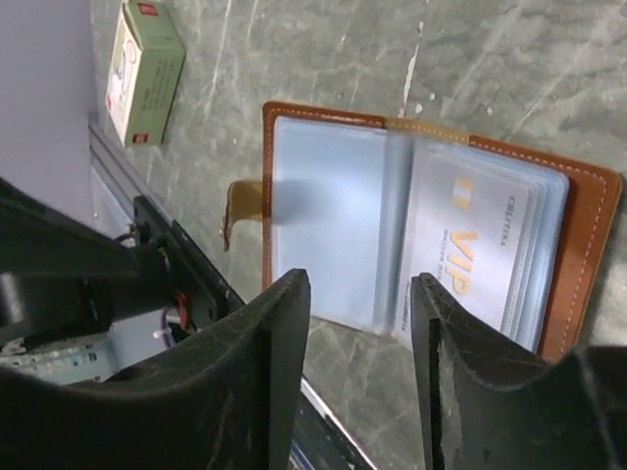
What is the longest dimension of the small white-and-red box seen at <144, 69>?
a) 122 mm
b) 265 mm
c) 579 mm
d) 1265 mm
a
Please tell me the depth of the small white-and-red box seen at <144, 69> as seen from the camera.
a) 184 mm
b) 91 mm
c) 747 mm
d) 371 mm
d
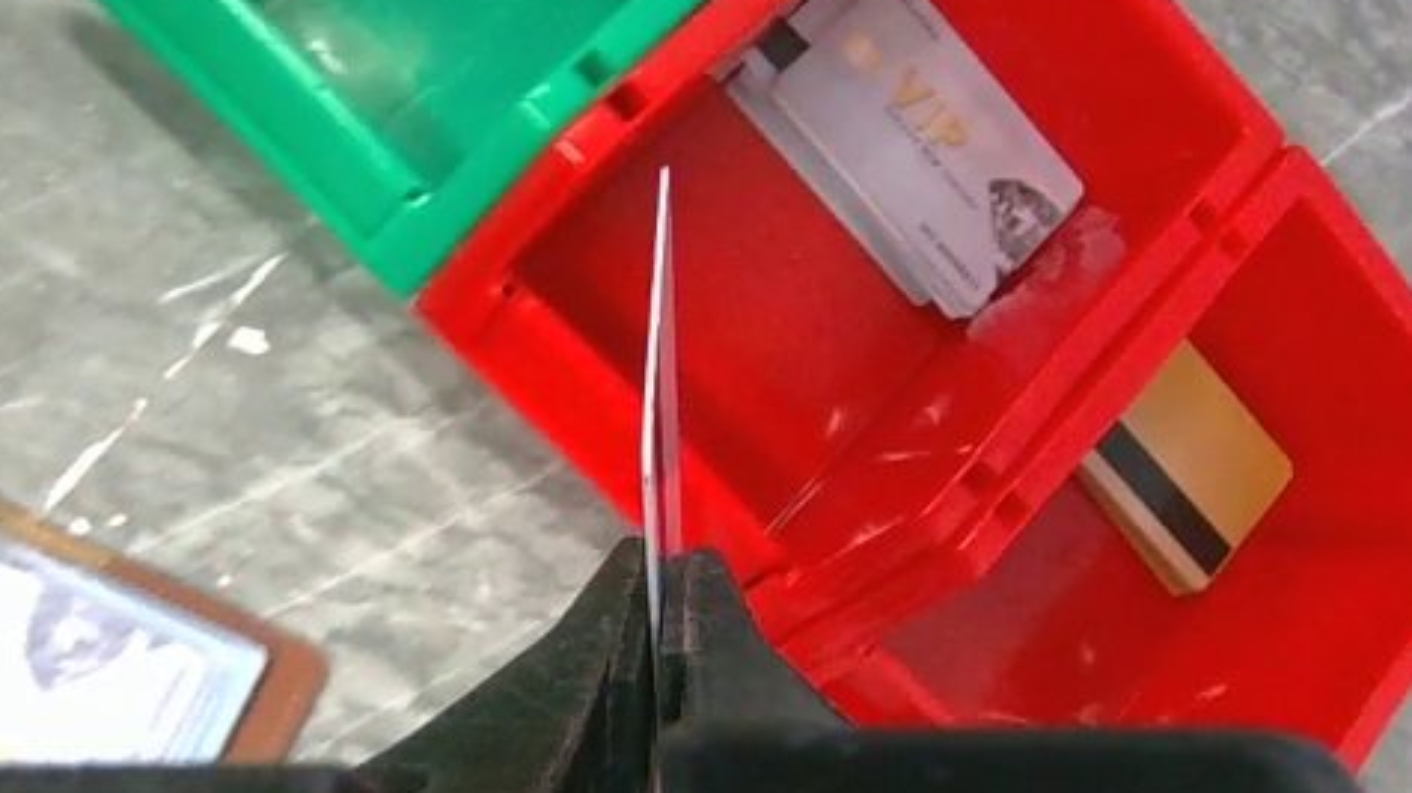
What is the longest dimension of the white VIP card seen at <917, 135>?
a) 167 mm
b) 319 mm
c) 46 mm
d) 87 mm
d
Please tell me the depth of the white VIP card seen at <917, 135> as seen from the camera.
a) 1283 mm
b) 2526 mm
c) 331 mm
d) 652 mm
c
